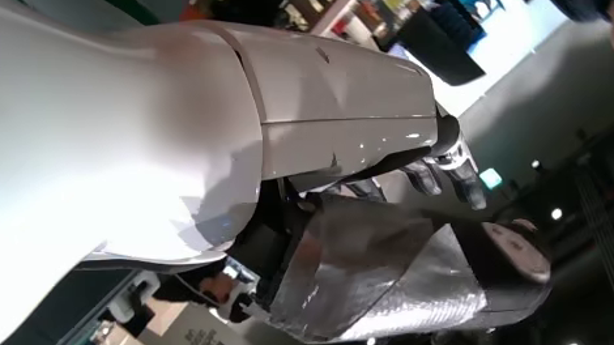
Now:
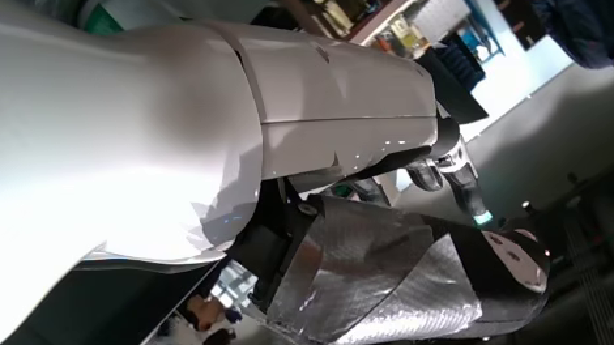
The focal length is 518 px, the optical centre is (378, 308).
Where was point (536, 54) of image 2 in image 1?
[536, 7]
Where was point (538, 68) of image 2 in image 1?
[541, 20]
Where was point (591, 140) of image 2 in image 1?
[599, 92]
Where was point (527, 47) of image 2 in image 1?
out of view
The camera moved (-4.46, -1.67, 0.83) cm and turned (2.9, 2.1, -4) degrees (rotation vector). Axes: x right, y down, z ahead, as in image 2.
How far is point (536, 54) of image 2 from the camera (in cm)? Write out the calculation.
In image 1: (536, 7)
Lens distortion: small
With the camera's turn undone = (536, 7) rotated by (-2.9, -2.1, 4) degrees = (530, 55)
Parallax in x = 530 − 536 = -6 px, too small to triangulate
Depth ≈ 614.0 cm
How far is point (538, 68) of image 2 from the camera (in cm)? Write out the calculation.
In image 1: (541, 20)
Lens distortion: small
With the camera's turn undone = (541, 20) rotated by (-2.9, -2.1, 4) degrees = (535, 67)
Parallax in x = 535 − 538 = -3 px, too small to triangulate
Depth ≈ 619.8 cm
